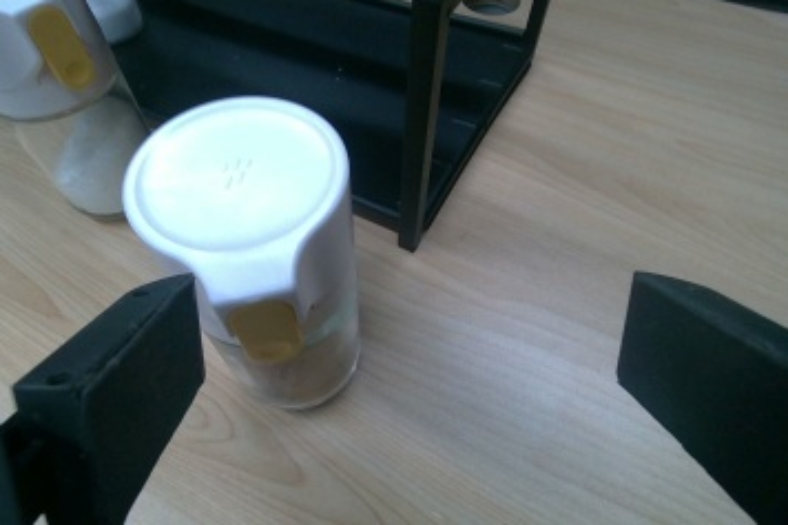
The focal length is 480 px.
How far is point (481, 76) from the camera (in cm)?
33.1
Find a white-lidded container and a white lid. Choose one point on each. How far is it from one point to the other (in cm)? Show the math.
White-lidded container: at (23, 40), depth: about 18.1 cm
White lid: at (237, 176), depth: about 12.7 cm
Offset across the image: about 11.4 cm
Depth offset = 18.1 - 12.7 = 5.4 cm
Distance = sqrt(offset across the image^2 + depth offset^2) = sqrt(11.4^2 + 5.4^2) = 12.6 cm
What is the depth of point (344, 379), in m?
0.214
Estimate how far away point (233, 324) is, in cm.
11.3
